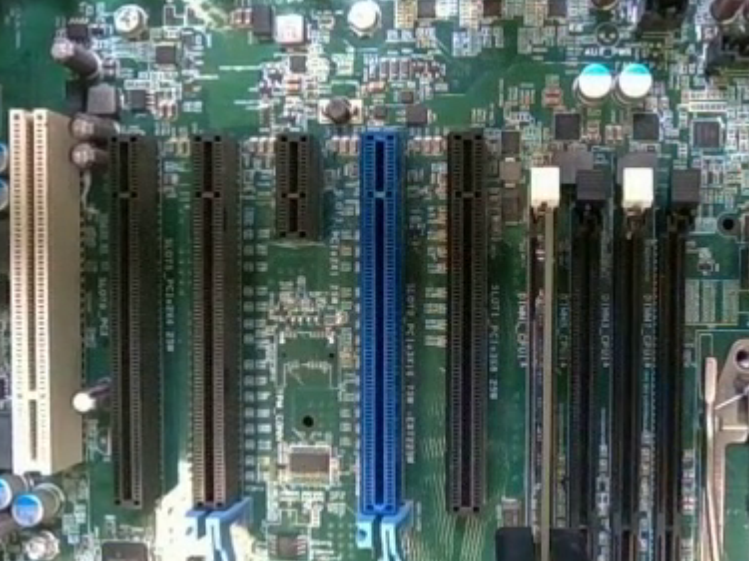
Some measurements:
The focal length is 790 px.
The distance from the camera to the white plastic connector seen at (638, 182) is 17.3 cm.
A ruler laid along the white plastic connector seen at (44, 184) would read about 8.5 cm.
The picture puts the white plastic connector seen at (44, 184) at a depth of 18.1 cm.
